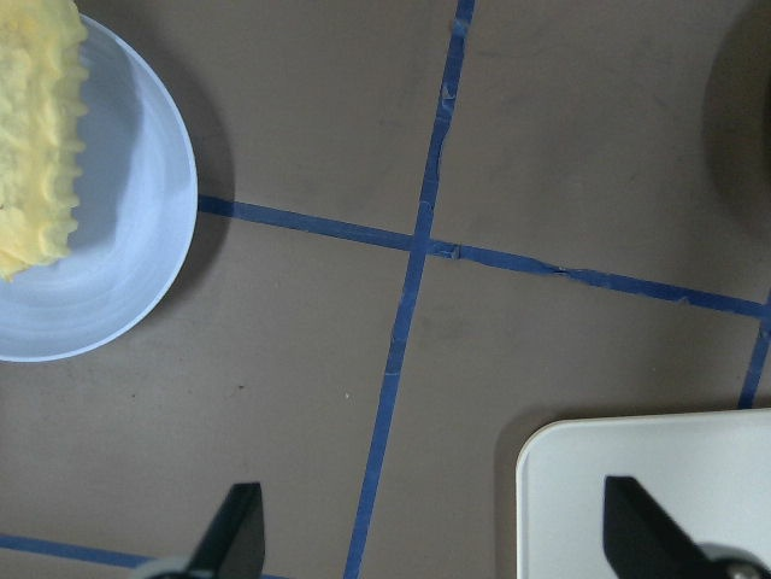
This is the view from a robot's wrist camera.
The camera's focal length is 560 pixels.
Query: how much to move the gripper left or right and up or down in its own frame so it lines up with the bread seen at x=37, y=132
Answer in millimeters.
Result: left by 188; up by 123
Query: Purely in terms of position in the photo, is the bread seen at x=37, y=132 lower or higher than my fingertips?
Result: higher
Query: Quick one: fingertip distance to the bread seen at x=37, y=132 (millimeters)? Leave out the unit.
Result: 262
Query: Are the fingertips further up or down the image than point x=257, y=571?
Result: up
